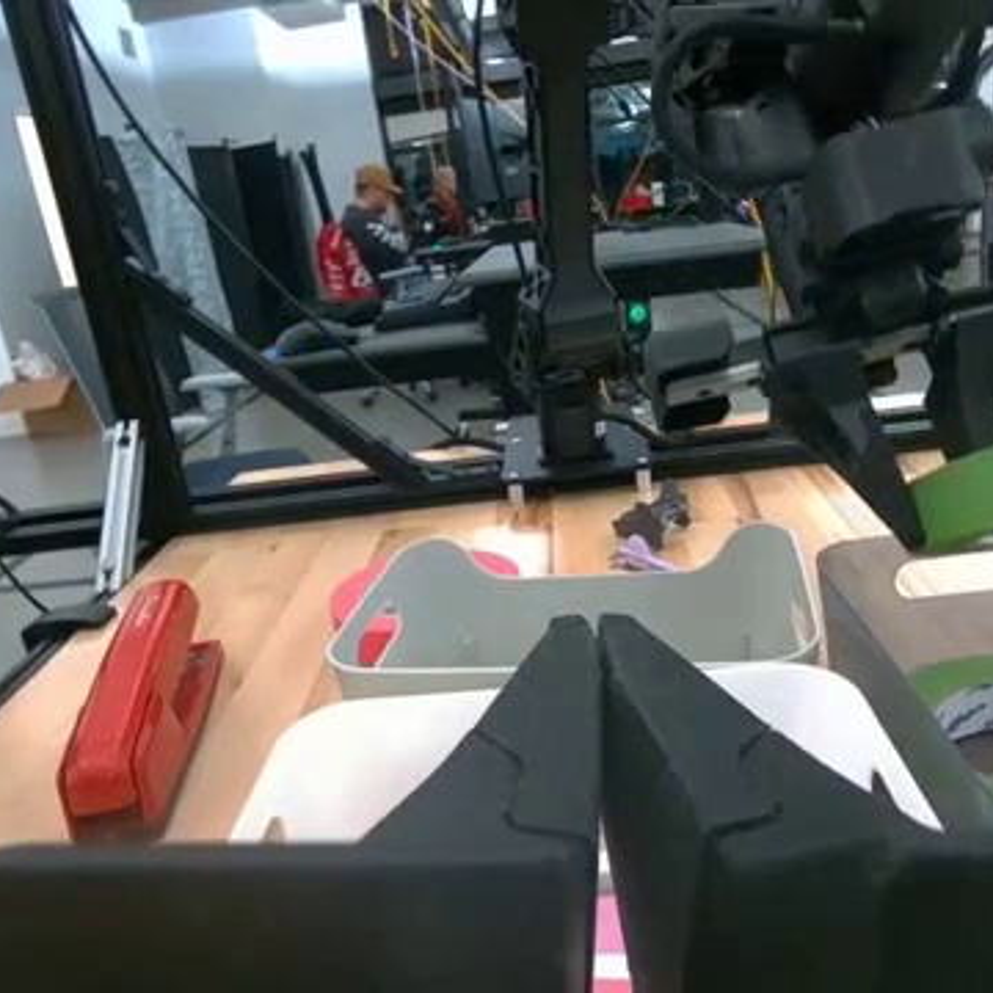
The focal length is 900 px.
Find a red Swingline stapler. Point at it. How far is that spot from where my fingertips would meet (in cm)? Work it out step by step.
Where the fingertips would meet: pixel (601, 654), depth ≈ 10.9 cm
Red Swingline stapler: pixel (142, 715), depth ≈ 41.1 cm
Ahead = object depth - fingertip depth = 41.1 - 10.9 = 30.2 cm
Right of the fingertips ≈ -18.2 cm
Down from the fingertips ≈ 8.0 cm
Straight-line distance = √(ahead² + right² + down²) = √(30.2² + (-18.2)² + 8.0²) = 36.2 cm
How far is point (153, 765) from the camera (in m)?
0.401
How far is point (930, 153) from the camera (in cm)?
29.1
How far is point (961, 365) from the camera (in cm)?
32.5
